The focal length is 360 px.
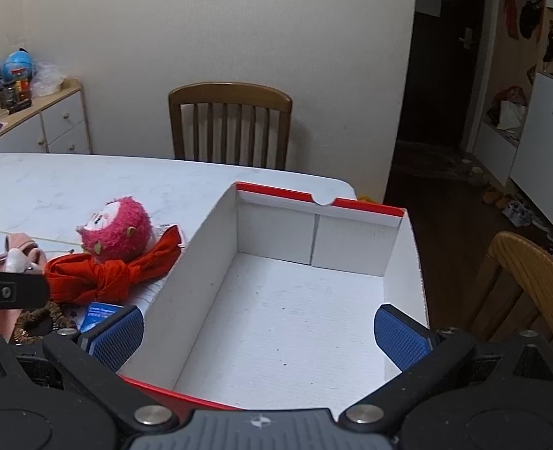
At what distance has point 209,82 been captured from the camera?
1199mm

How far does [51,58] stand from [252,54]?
88.3cm

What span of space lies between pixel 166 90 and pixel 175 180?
807 mm

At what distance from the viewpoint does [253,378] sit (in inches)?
13.02

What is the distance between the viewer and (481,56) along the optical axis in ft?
7.92

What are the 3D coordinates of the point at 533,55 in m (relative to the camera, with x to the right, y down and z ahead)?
(2.036, -1.306, 2.064)

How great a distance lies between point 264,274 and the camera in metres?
0.45

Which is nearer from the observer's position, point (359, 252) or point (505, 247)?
point (359, 252)

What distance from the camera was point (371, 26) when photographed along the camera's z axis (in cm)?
111.9

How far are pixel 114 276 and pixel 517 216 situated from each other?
7.817 feet

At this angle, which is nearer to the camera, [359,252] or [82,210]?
[359,252]

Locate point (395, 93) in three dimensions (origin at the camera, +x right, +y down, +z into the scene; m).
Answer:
(0.453, -0.493, 1.251)

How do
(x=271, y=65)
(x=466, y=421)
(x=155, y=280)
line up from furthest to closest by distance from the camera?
(x=271, y=65), (x=155, y=280), (x=466, y=421)

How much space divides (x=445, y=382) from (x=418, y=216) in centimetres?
212.6

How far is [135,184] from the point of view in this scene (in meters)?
0.64

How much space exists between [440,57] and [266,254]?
282.6cm

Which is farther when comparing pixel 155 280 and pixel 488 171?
pixel 488 171

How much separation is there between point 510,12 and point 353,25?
2092 millimetres

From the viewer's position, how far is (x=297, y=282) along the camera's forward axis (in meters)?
0.45

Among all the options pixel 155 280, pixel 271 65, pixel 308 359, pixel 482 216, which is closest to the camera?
pixel 308 359

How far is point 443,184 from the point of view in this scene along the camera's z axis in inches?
95.18

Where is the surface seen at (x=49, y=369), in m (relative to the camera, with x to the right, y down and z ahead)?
(-0.054, 0.035, 0.070)

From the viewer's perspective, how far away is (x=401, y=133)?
286.8 cm
